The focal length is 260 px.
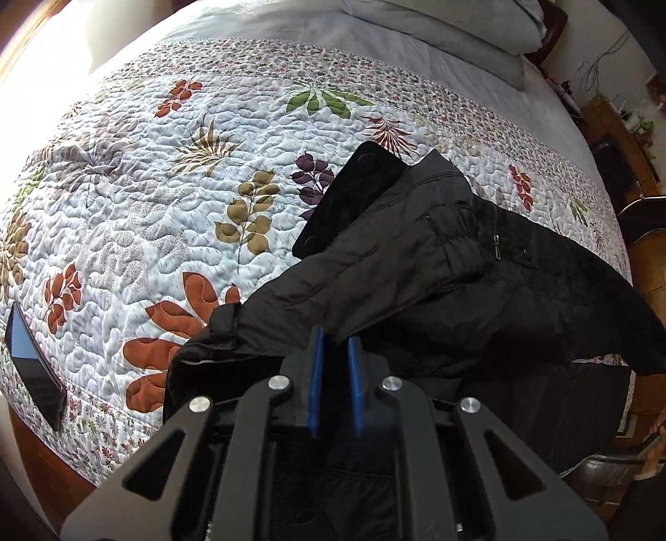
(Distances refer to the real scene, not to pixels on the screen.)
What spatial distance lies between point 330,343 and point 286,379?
0.181ft

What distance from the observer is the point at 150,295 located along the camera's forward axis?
0.216m

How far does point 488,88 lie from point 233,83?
0.596m

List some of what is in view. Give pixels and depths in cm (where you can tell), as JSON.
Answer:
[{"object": "black pants", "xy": [437, 266]}, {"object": "leaf-patterned quilt", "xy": [167, 200], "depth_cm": 25.2}, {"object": "dark phone", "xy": [36, 366]}]

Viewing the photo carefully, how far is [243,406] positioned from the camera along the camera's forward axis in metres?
0.065

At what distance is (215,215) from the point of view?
0.863 feet

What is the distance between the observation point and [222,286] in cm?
23.8

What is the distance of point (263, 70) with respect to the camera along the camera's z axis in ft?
1.170

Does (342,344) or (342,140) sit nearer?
(342,344)

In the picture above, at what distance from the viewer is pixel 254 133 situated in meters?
0.319

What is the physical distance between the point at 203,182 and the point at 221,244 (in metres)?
0.092

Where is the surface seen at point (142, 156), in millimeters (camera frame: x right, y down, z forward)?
(-273, -167, 259)

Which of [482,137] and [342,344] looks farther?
[482,137]

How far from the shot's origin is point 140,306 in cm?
20.8

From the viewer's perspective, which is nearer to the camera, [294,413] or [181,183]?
[294,413]

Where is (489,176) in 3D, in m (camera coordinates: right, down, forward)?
(0.235, -0.147, 0.314)

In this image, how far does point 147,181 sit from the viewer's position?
0.253 m

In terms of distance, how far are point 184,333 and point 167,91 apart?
1.444 feet
